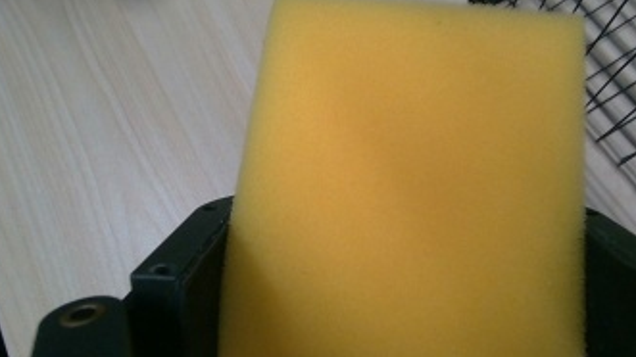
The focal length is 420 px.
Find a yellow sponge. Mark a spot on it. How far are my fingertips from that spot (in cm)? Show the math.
Where the fingertips would meet: at (383, 221), depth ≈ 11.2 cm
Yellow sponge: at (406, 219), depth ≈ 8.0 cm
Ahead = object depth - fingertip depth = 8.0 - 11.2 = -3.2 cm
Right of the fingertips ≈ 0.2 cm
Down from the fingertips ≈ -0.3 cm
Total distance = sqrt(ahead^2 + right^2 + down^2) = sqrt((-3.2)^2 + 0.2^2 + (-0.3)^2) = 3.2 cm
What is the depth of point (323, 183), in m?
0.08
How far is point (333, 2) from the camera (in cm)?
8.9
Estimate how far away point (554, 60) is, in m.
0.08
